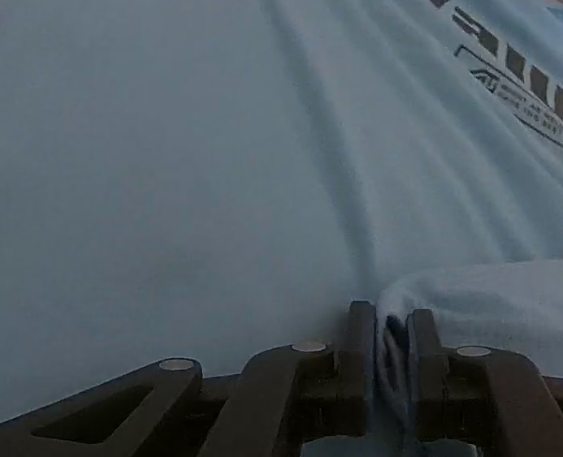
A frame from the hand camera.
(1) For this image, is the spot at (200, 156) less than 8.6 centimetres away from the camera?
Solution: no
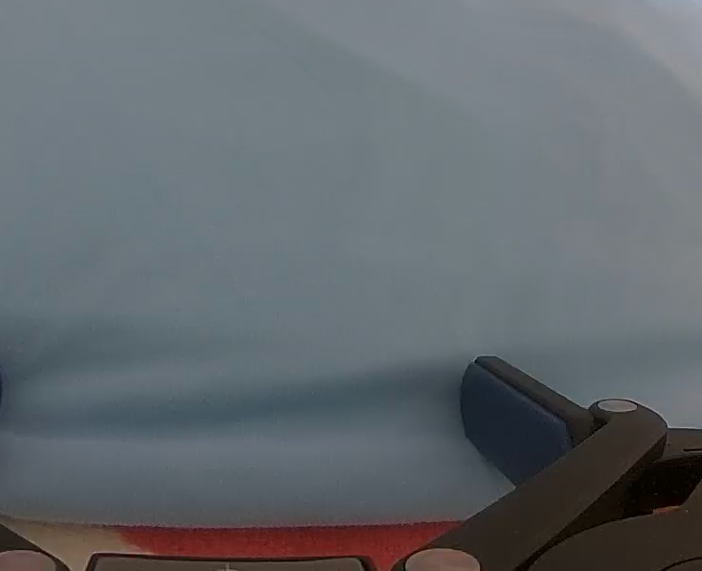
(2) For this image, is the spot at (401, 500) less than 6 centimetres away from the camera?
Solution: no
